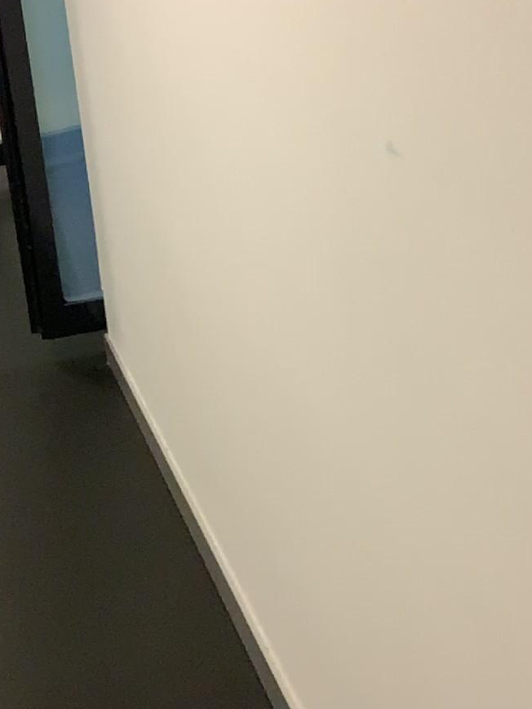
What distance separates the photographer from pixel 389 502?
1.45 m

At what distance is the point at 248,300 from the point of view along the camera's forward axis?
6.15ft

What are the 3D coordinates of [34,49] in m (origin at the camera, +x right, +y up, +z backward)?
(-0.56, 0.74, -3.14)

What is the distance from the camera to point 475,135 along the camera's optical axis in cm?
106

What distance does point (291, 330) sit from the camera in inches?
66.6

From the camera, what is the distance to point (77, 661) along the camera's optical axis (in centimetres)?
228

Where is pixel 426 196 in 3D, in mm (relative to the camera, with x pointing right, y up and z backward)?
(146, 145, -1186)

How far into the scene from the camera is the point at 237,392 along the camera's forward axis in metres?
2.03

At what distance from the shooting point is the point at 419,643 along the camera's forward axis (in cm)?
143

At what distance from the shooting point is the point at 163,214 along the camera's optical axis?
2334mm

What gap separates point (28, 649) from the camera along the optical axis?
2316 mm
